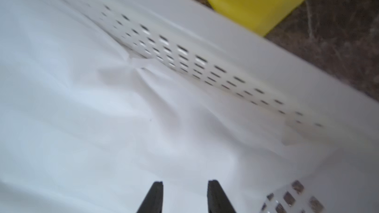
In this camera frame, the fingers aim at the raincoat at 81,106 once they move up.
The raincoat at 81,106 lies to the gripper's left.
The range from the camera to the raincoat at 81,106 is 15 centimeters.
